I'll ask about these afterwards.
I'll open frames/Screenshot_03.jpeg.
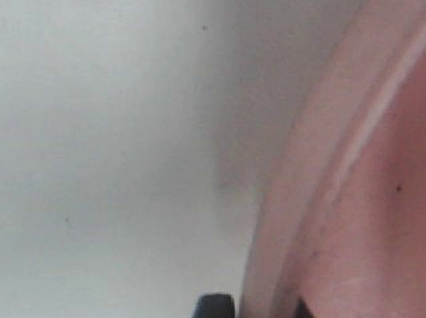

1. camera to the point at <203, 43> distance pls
about 0.131 meters
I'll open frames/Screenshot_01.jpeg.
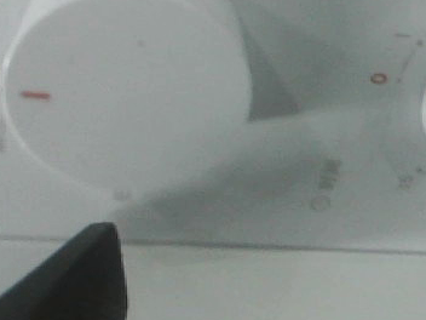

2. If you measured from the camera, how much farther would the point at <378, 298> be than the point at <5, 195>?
about 0.026 meters
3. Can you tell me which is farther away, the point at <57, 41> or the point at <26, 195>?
the point at <26, 195>
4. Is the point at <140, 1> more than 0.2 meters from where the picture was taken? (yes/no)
no
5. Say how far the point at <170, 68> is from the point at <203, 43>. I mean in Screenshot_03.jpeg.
about 0.008 meters
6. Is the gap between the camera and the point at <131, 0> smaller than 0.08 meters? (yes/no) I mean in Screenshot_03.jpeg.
no
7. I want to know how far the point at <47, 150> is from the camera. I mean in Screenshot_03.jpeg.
about 0.132 meters
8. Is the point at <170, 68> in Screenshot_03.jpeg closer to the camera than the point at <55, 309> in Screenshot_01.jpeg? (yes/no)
no
